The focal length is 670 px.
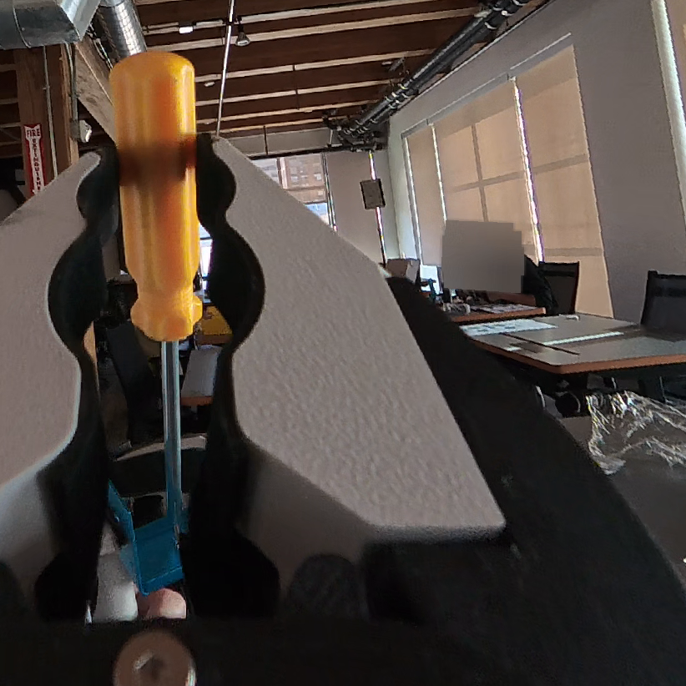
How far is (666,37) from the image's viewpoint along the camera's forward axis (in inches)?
196.45

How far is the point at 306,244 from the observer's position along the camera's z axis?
0.10m

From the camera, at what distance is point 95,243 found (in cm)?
10.0

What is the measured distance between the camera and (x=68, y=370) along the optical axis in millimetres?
77

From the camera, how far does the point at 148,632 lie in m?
0.06

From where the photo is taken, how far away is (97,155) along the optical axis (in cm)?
11.2

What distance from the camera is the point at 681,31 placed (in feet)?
16.18

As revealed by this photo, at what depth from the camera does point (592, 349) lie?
122.37 inches
